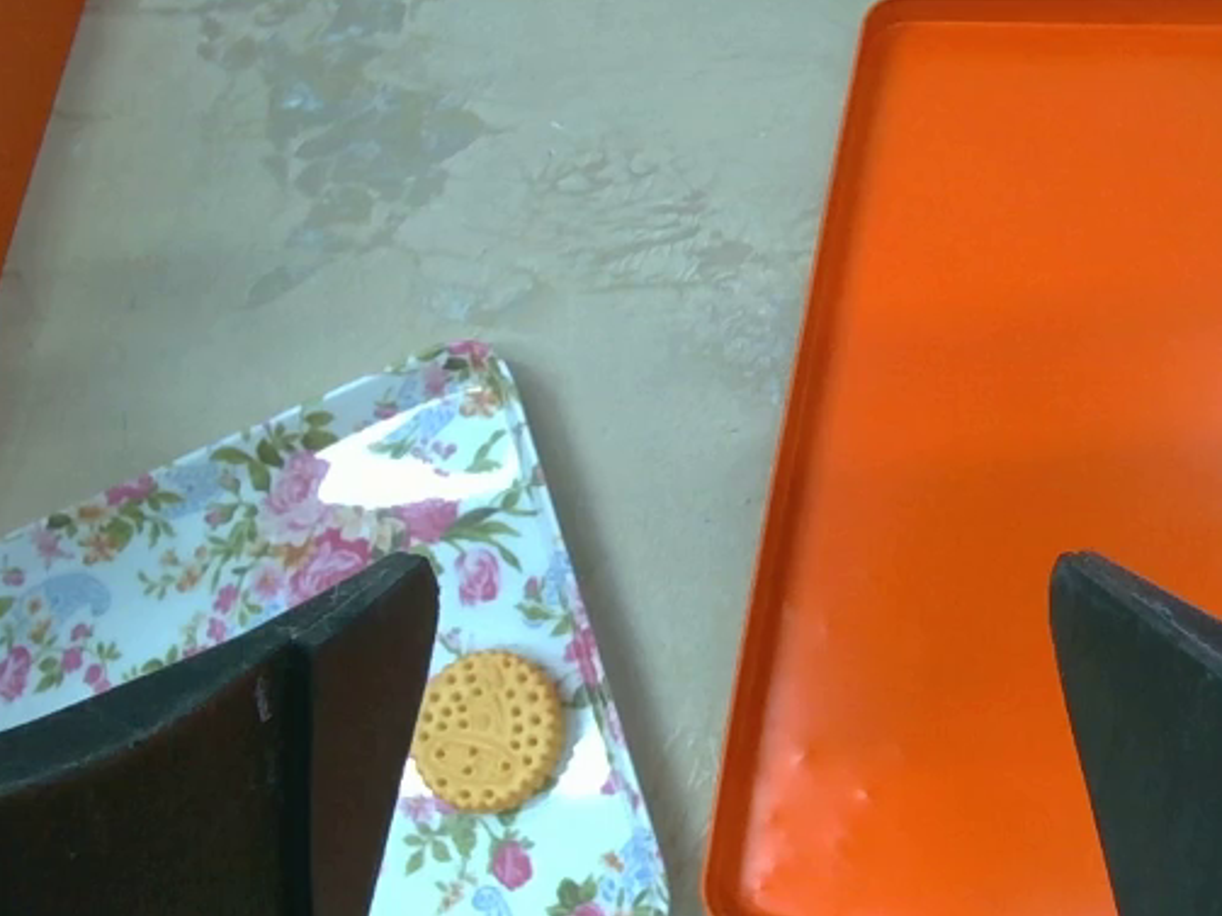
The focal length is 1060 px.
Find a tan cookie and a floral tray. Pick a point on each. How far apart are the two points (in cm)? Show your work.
Tan cookie: at (491, 730), depth ≈ 31.5 cm
Floral tray: at (521, 900), depth ≈ 30.7 cm
Offset across the image ≈ 4.9 cm
Depth offset = 31.5 - 30.7 = 0.8 cm
Straight-line distance = √(offset across the image² + depth offset²) = √(4.9² + 0.8²) = 5.0 cm
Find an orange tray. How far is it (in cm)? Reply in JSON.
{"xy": [1150, 363], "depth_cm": 32.7}
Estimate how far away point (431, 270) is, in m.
0.394
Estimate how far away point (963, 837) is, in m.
0.293
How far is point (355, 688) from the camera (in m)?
0.120
